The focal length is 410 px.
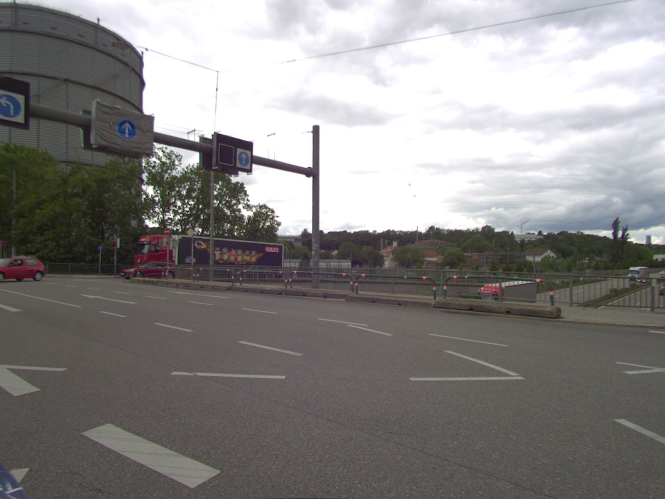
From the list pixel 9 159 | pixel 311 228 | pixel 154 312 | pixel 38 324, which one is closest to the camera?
pixel 38 324

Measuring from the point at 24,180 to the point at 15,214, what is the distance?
3.85 meters

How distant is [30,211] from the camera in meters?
40.0

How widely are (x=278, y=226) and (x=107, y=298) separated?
126ft

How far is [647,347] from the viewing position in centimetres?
787

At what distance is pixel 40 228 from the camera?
37918 mm

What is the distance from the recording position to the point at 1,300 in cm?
1547

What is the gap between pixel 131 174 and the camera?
43.7 m

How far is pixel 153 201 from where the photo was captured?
43.7 meters

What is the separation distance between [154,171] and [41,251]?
52.0 ft

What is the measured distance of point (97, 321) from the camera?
1018 centimetres

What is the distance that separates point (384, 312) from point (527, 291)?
493 centimetres

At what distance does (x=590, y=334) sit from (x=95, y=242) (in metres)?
50.7

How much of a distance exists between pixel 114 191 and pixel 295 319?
131 ft

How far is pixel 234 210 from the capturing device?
50391mm

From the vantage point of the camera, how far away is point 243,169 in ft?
53.4

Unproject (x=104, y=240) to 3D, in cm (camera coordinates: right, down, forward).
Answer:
(-2669, -98, 4701)

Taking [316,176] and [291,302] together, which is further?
[316,176]

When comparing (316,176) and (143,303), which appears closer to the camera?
(143,303)

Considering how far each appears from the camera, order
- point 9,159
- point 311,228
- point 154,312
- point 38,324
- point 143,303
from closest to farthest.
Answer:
point 38,324, point 154,312, point 143,303, point 311,228, point 9,159

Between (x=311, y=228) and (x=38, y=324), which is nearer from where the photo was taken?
(x=38, y=324)

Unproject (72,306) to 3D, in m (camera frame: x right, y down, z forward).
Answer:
(-8.84, 1.89, 13.64)

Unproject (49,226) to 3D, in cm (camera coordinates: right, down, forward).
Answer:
(-2862, -229, 4037)
